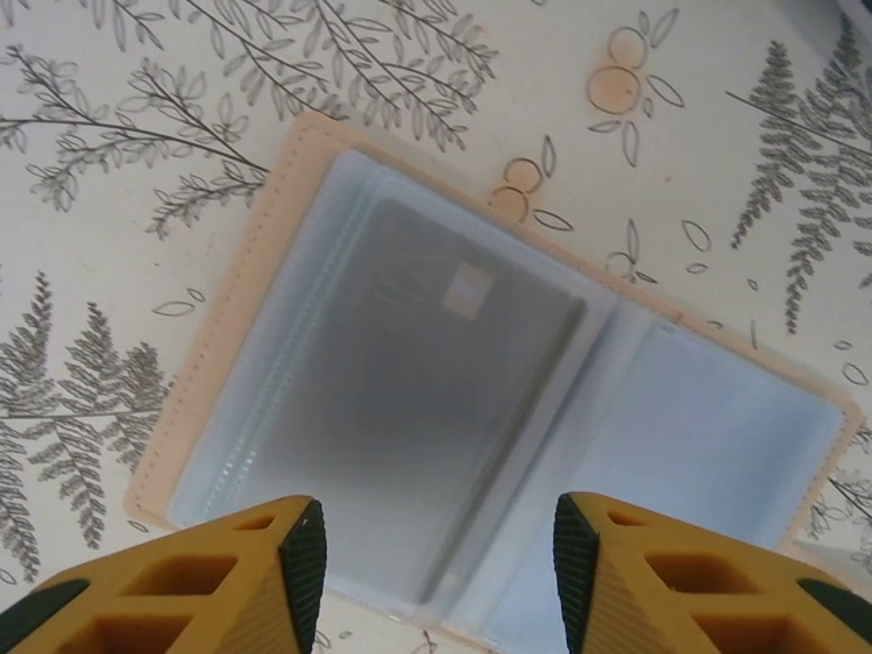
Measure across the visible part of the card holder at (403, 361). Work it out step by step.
Real size ≈ 10.5 cm
Edges: (412, 619), (583, 262)
Size in pixels = sqrt((583 - 412)^2 + (619 - 262)^2) = 396 px
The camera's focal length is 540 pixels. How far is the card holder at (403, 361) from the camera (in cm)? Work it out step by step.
Depth = focal length * real size / size in pixels = 540 * 10.5 / 396 = 14.3 cm
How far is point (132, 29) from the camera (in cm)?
11.8
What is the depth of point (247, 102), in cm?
12.2
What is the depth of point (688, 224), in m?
0.134
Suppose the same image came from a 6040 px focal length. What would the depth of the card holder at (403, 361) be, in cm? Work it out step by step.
Depth = focal length * real size / size in pixels = 6040 * 10.5 / 396 = 160.2 cm
